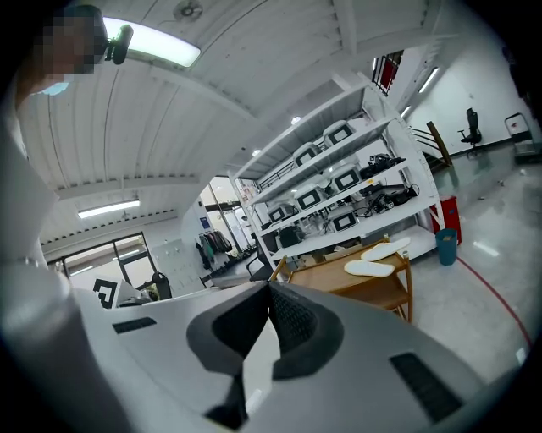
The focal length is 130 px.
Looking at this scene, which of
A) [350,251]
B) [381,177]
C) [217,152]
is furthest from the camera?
[217,152]

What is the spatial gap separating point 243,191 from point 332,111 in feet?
4.720

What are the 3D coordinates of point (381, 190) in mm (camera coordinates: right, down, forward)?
(4309, -1162, 3959)

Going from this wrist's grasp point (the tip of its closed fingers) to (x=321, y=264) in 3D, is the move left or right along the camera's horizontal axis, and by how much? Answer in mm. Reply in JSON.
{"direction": "right", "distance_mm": 350}

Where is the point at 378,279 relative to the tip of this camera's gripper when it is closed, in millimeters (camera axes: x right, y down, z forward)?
(456, 189, 299)

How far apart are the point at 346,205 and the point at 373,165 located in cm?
52.8

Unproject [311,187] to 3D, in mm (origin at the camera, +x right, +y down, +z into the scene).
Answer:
(441, -356, 1302)

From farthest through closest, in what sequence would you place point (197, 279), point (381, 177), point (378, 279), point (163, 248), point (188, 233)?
point (188, 233), point (197, 279), point (163, 248), point (381, 177), point (378, 279)

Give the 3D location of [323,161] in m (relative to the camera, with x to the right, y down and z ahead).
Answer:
(0.611, -0.674, 1.306)

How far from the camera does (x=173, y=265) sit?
2.829 m

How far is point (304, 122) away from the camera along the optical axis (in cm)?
108.1

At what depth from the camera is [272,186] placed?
140.9cm

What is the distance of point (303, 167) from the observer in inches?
46.93

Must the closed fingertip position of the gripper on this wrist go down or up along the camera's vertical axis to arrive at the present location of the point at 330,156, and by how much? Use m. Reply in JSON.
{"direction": "up", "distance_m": 0.769}

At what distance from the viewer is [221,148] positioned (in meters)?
2.320

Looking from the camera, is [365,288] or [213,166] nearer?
[365,288]

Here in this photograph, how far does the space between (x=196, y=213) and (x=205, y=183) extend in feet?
6.521

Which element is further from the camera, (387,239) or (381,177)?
(381,177)

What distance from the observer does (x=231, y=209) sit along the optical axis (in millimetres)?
6050

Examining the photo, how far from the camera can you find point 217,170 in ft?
8.542

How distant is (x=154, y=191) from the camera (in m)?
2.315

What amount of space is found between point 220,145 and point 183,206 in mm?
2444

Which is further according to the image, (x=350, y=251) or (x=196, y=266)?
(x=196, y=266)

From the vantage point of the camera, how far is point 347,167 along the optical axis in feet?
3.761

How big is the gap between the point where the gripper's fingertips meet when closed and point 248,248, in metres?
5.480

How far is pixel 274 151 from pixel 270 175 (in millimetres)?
548

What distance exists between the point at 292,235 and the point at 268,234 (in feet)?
1.808
